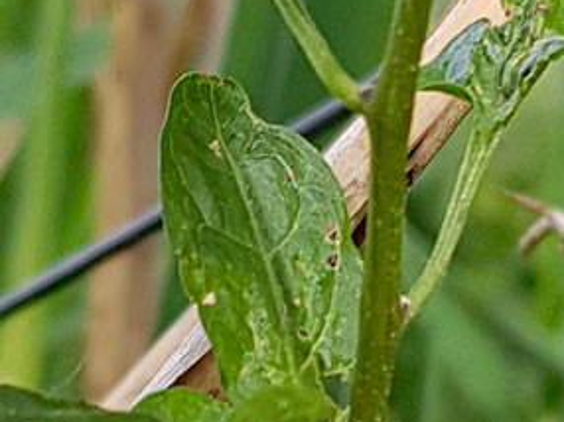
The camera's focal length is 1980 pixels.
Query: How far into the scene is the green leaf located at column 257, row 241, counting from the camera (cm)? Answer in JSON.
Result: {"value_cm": 23.4}
